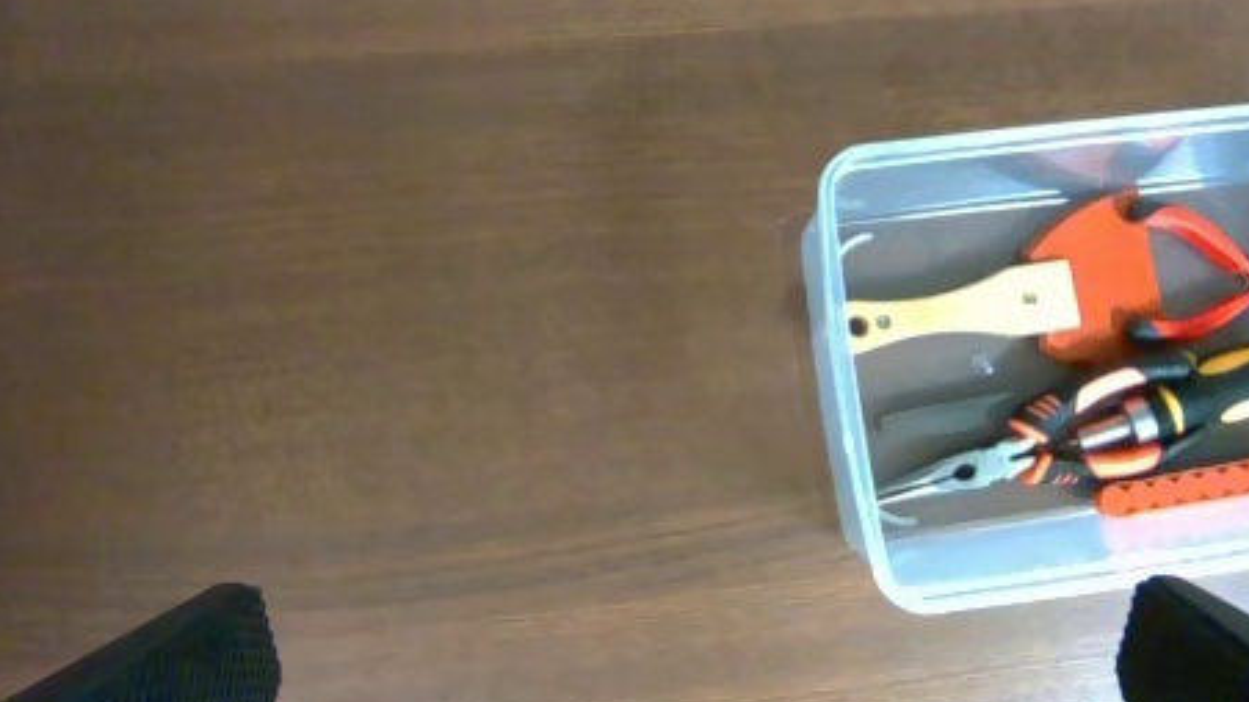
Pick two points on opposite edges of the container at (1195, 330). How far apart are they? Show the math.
Actual span ≈ 19.3 cm
Edges: (1170, 114), (1224, 570)
Span in pixels = √((1224 − 1170)² + (570 − 114)²) = 459 px
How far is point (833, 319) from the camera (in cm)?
35.0
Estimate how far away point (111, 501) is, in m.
0.417
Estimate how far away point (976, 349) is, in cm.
45.6
